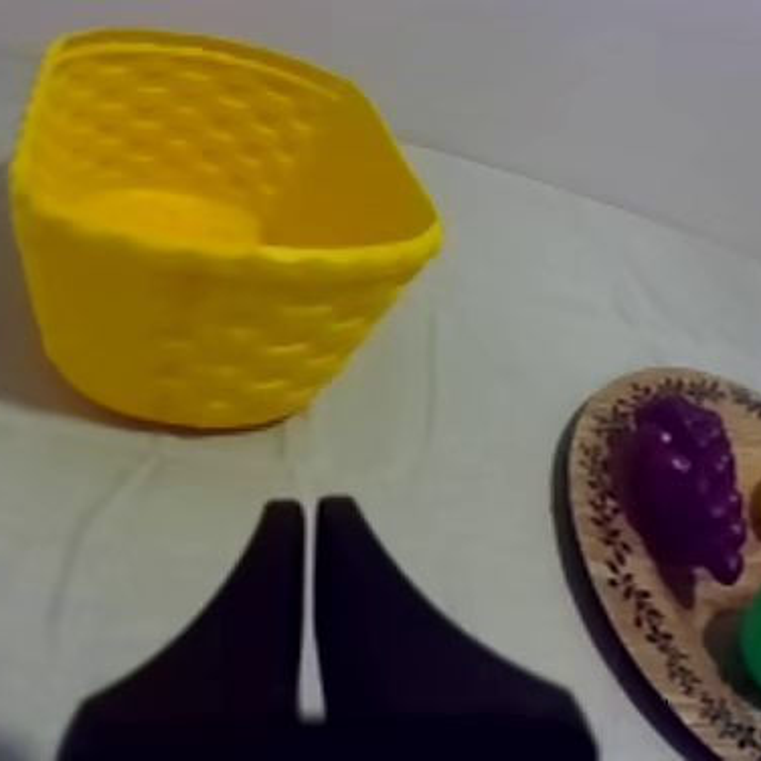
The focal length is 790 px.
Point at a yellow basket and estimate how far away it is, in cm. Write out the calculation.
Position in the image: (193, 294)
Edges: (11, 193), (409, 278)
Size in the image = sqrt((409 - 11)^2 + (278 - 193)^2) = 407 px
Physical size ≈ 17.0 cm
Depth = focal length * physical size / size in the image = 790 * 17.0 / 407 = 33.0 cm
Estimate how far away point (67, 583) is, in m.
0.302
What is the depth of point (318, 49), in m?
0.645
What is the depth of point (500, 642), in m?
0.331
